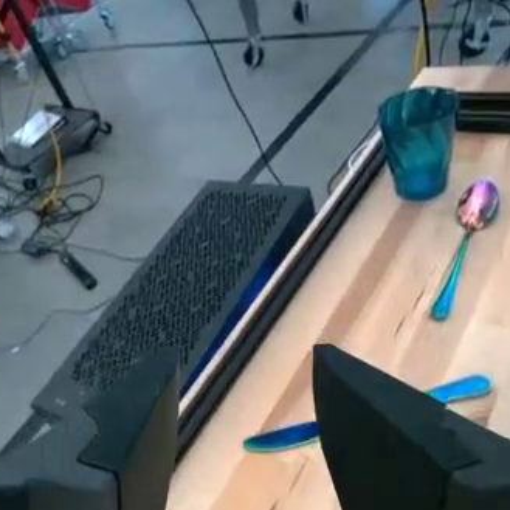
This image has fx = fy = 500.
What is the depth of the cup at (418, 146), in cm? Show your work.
Physical span ≈ 13.3 cm
Edges: (418, 89), (418, 200)
Span in the image = 200 − 89 = 111 px
Depth = focal length × physical span ÷ span in the image = 500 × 13.3 ÷ 111 = 59.9 cm
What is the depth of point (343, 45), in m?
2.71
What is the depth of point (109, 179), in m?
2.48
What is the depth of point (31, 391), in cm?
164.1
